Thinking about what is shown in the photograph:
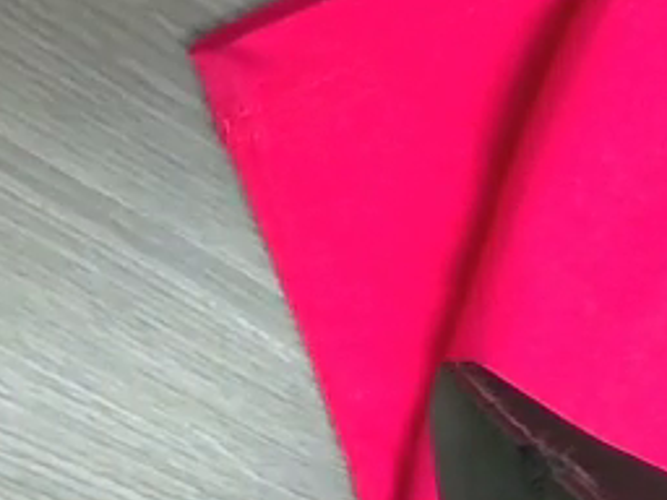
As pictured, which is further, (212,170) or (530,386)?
(530,386)

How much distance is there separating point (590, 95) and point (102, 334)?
11.9cm

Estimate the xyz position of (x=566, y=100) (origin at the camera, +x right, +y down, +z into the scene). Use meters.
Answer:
(0.050, -0.032, 0.226)

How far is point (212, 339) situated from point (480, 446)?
0.395 feet

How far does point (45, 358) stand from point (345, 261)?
2.80 inches

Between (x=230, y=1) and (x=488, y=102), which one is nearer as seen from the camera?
(x=230, y=1)

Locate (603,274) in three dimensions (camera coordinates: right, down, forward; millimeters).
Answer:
(63, 6, 249)

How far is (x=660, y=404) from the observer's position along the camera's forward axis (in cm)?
27.1

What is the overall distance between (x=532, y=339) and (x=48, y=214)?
11.7 centimetres

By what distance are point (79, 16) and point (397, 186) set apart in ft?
0.260

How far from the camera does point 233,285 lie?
233mm

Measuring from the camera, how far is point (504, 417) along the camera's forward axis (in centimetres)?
11.9

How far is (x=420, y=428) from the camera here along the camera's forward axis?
0.256m

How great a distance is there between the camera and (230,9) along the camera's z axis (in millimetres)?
212

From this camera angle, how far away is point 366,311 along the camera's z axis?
24.2 centimetres

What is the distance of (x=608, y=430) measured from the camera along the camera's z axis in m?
0.268

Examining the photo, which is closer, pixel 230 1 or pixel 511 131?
pixel 230 1

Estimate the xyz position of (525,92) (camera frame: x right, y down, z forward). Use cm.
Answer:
(4.2, -3.5, 23.4)

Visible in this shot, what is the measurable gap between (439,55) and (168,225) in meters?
0.070

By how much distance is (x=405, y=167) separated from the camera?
0.232m

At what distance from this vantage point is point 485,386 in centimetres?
13.2
